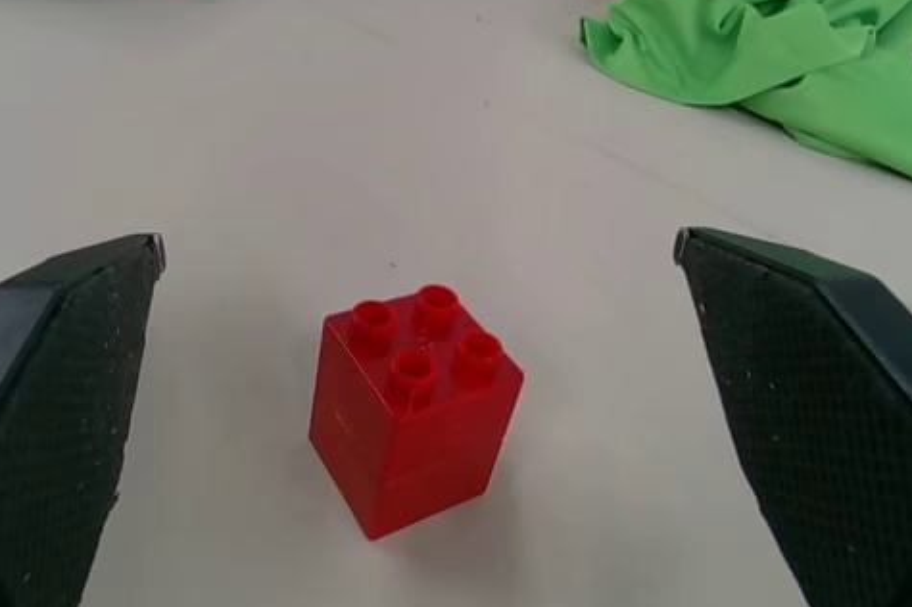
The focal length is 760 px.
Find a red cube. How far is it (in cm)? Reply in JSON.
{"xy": [419, 387], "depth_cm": 14.3}
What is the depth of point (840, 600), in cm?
7.0
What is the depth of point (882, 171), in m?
0.365
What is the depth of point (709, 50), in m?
0.403
